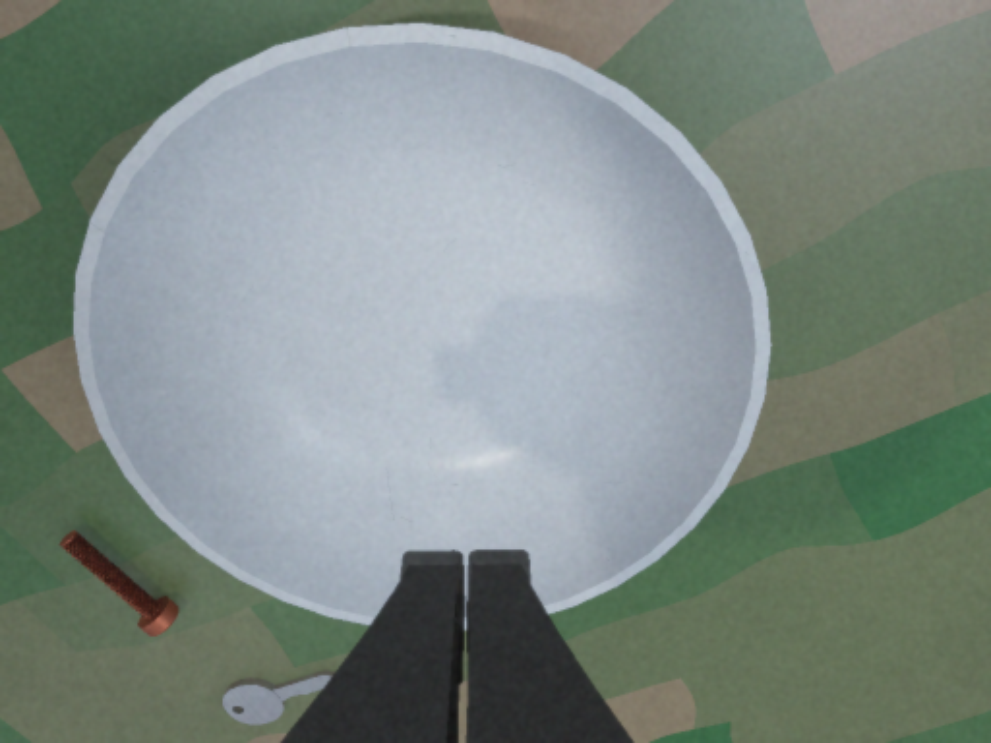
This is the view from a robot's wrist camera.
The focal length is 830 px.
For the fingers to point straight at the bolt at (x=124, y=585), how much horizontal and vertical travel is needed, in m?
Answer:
0.103 metres left / 0.085 metres down.
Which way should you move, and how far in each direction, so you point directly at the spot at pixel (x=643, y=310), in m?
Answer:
0.040 metres right / 0.005 metres up.
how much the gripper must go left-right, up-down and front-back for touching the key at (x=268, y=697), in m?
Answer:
0.069 metres left / 0.139 metres down / 0.093 metres forward.
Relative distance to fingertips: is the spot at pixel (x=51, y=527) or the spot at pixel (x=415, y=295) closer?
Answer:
The spot at pixel (x=415, y=295).
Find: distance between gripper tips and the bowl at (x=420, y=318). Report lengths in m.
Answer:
0.091 metres.
